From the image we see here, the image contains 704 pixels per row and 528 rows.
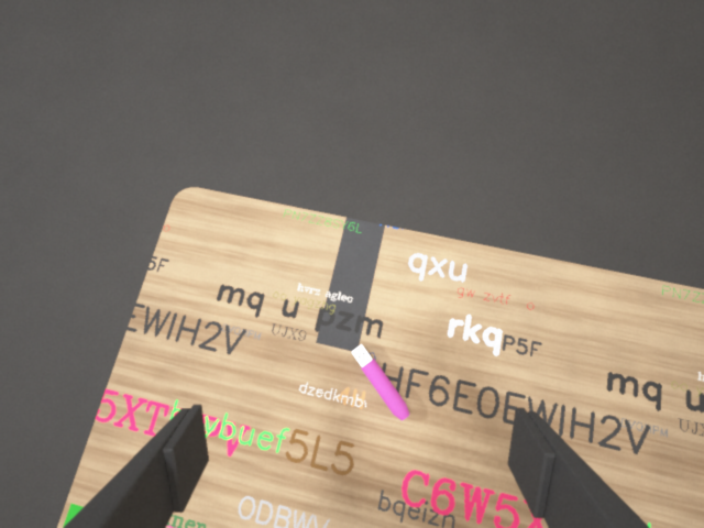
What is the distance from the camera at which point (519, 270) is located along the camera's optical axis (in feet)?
0.826

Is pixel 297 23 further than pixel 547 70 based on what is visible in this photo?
Yes

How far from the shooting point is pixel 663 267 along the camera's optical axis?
248mm

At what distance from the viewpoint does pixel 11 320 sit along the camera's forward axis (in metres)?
0.261

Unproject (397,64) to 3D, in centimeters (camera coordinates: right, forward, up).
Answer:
(3.7, 29.3, 16.2)

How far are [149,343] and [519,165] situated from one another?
0.296m

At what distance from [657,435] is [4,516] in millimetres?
417

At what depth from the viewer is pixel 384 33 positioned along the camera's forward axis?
11.81 inches

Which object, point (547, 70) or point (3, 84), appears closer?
point (547, 70)

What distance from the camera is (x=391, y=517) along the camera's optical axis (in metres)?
0.222

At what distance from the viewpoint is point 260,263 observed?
0.261 metres

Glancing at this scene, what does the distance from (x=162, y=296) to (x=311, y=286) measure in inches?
4.25

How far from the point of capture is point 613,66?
28.4 cm

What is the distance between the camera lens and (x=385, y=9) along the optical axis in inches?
12.02

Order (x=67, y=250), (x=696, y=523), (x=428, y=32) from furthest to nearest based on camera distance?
(x=428, y=32), (x=67, y=250), (x=696, y=523)

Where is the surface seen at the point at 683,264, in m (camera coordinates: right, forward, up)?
(0.227, 0.248, 0.000)

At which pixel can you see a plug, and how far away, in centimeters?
[382,383], 22.9 centimeters

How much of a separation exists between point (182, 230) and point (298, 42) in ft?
0.599
